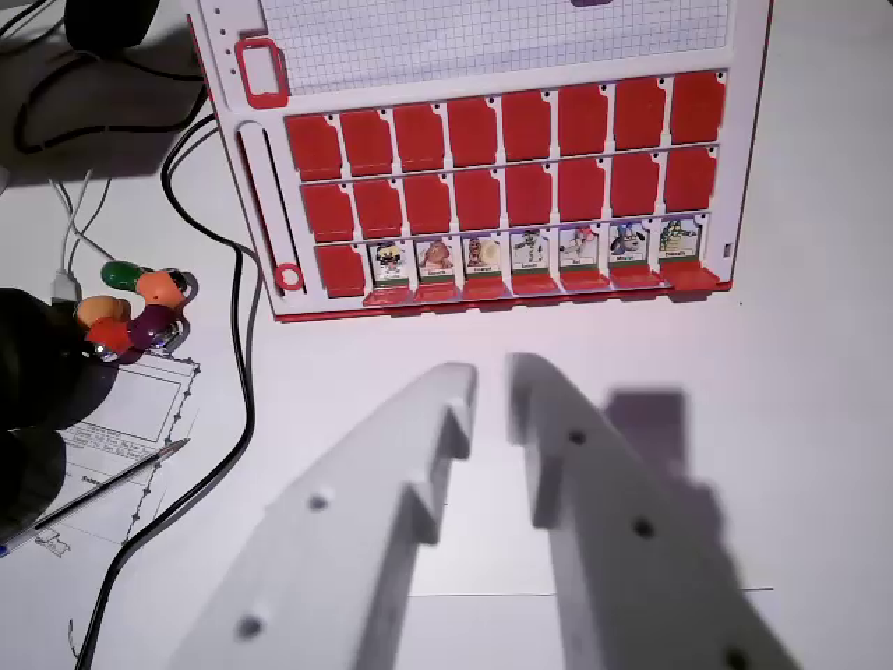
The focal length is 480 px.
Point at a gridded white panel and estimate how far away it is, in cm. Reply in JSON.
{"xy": [489, 30], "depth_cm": 26.0}
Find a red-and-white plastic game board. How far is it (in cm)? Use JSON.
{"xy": [504, 154], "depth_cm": 28.8}
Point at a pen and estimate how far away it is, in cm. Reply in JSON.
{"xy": [109, 483], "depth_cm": 31.5}
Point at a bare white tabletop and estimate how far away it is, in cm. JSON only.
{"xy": [796, 419], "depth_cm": 29.7}
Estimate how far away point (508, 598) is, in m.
0.274
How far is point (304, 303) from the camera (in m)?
0.331
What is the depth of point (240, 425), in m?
0.324
